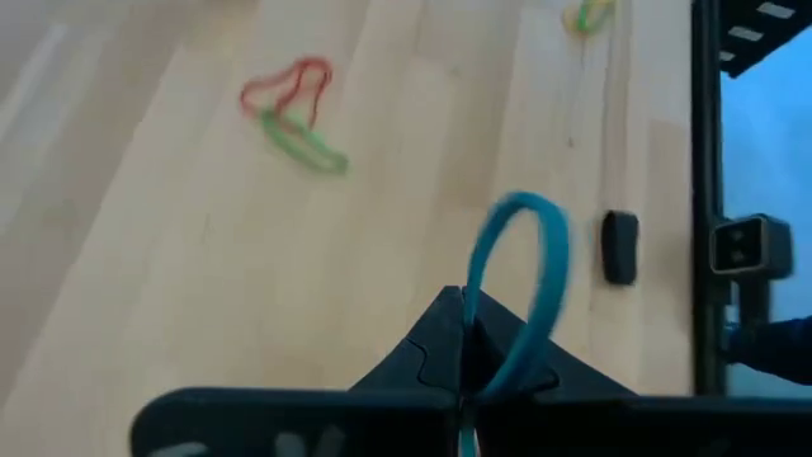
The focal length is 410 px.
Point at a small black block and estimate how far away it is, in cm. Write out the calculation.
Pixel: (622, 226)
Edge pixels: (616, 283), (621, 211)
Span in the image = √((621 - 616)² + (283 - 211)²) = 72 px
Physical span ≈ 6.0 cm
Depth = focal length × physical span / span in the image = 410 × 6.0 / 72 = 34.2 cm
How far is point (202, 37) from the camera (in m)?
0.343
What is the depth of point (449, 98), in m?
0.364
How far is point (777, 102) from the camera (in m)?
1.538
